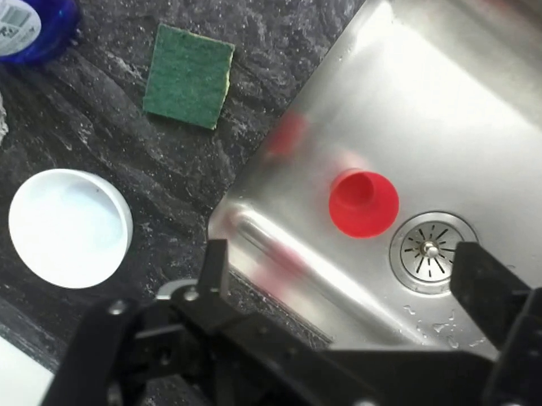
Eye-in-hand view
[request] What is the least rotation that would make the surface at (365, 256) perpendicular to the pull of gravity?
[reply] 14°
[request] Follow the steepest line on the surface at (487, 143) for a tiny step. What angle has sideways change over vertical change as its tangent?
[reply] 81°
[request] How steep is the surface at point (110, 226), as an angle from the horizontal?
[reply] 3°
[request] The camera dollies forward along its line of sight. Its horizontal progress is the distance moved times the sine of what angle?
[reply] 14°
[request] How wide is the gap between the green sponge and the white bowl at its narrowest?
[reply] 7.0 centimetres
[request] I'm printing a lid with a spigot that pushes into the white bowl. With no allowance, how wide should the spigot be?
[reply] 10.8 centimetres
